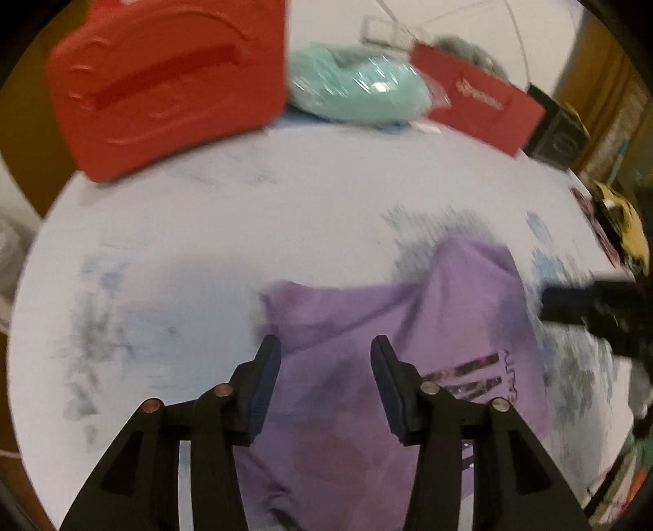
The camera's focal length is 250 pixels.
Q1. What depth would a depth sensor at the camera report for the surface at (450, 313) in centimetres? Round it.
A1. The camera is 17 cm from the surface at (450, 313).

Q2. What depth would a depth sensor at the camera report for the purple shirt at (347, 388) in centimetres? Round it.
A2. The camera is 14 cm from the purple shirt at (347, 388).

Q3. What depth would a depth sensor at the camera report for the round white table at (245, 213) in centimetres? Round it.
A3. The camera is 23 cm from the round white table at (245, 213).

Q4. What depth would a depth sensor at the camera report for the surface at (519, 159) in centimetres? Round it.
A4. The camera is 38 cm from the surface at (519, 159).

